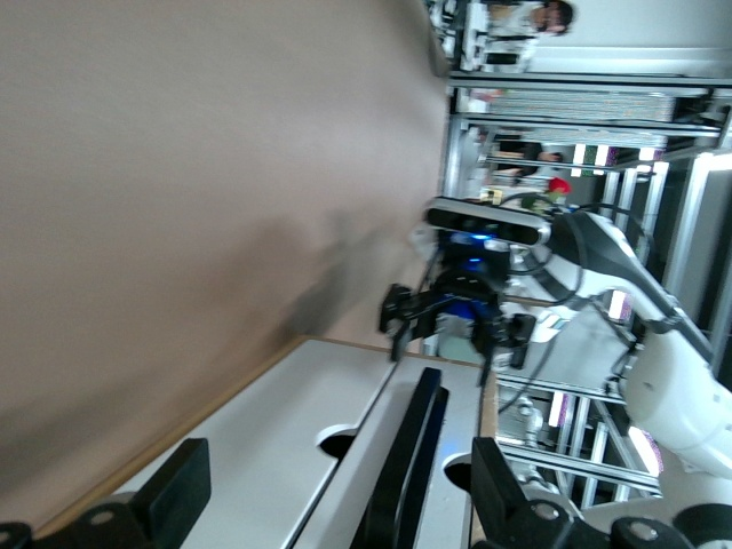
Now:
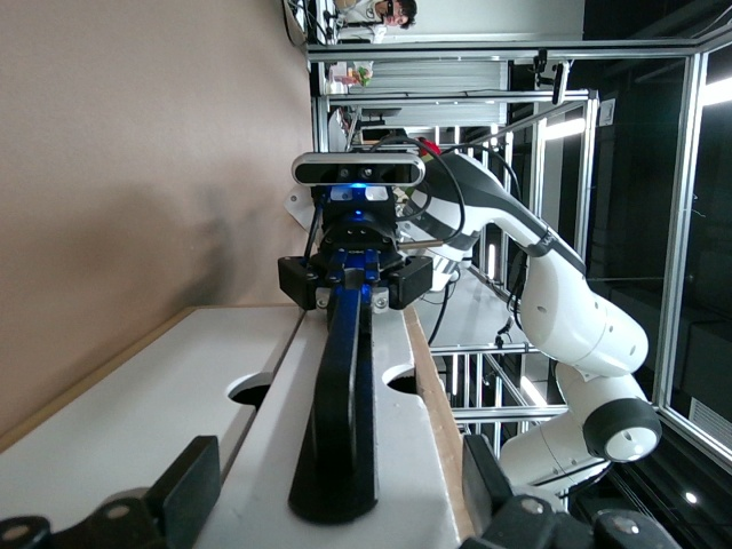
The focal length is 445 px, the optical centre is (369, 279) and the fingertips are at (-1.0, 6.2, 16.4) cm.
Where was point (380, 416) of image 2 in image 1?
[429, 507]
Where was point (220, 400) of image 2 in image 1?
[309, 448]
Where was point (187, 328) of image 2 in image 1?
[296, 360]
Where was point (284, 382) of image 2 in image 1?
[363, 442]
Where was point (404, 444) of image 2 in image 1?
[441, 543]
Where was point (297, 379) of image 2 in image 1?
[374, 442]
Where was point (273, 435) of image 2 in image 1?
[343, 501]
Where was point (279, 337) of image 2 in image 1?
[374, 381]
